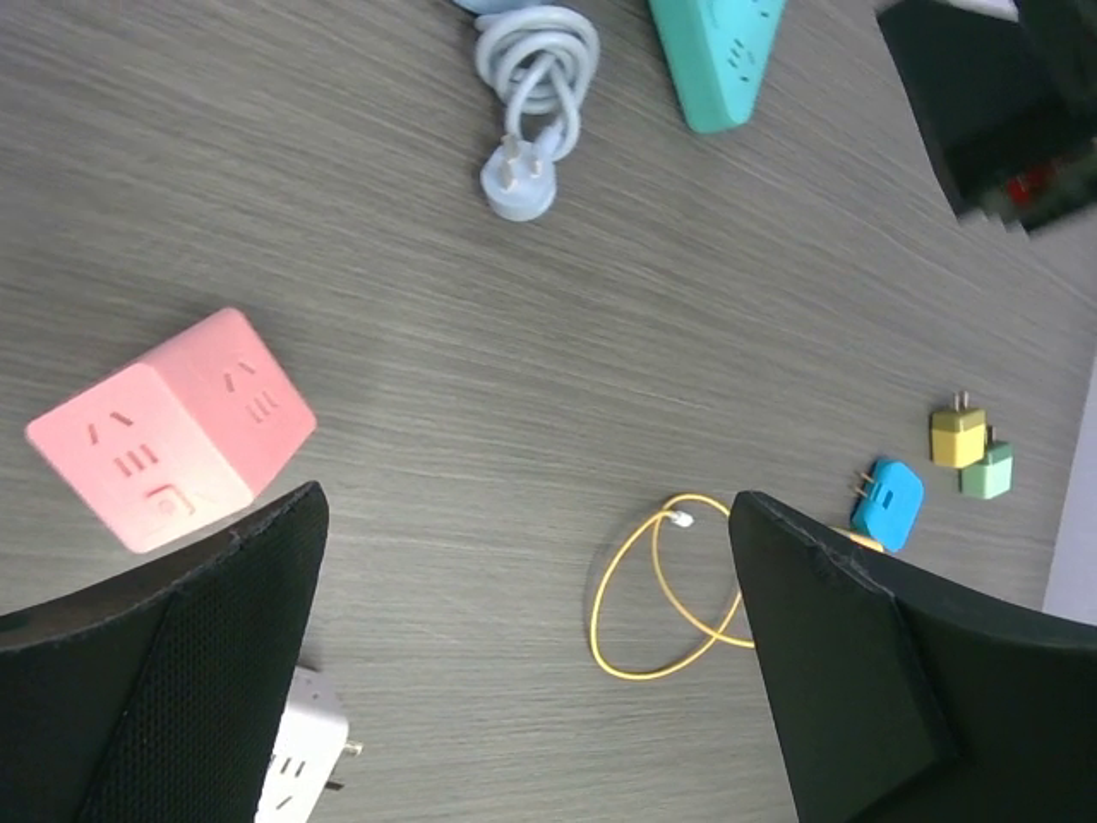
the pin plug at pixel (520, 170) to the pink cube at pixel (168, 446) dist - 20.1 centimeters
the pin plug at pixel (520, 170) width - 3.6 centimeters
range to the pink cube - 22.1 centimeters
